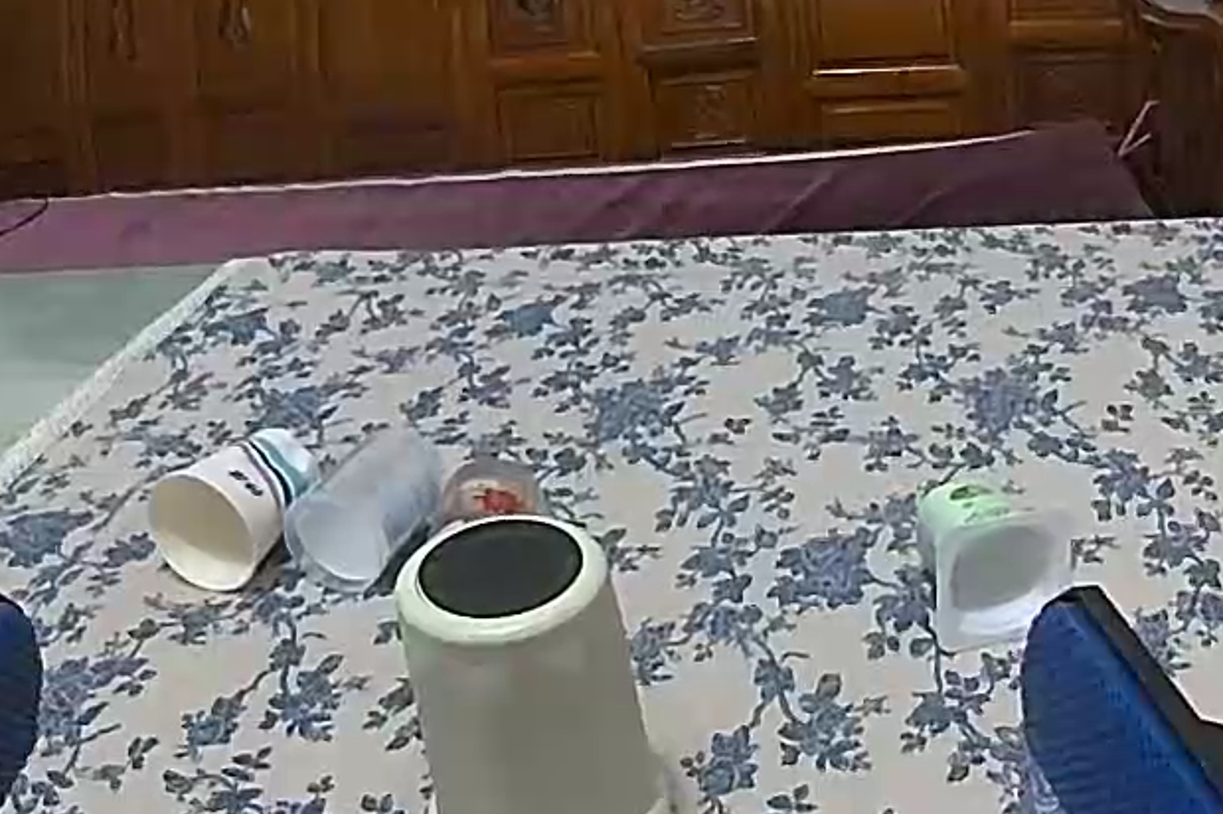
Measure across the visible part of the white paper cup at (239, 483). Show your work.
Actual size ≈ 9.9 cm
Edge pixels: (173, 569), (281, 430)
Apparent size = √((281 − 173)² + (569 − 430)²) = 176 px
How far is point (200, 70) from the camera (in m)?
1.867
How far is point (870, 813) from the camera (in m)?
0.417
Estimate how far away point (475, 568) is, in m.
0.385
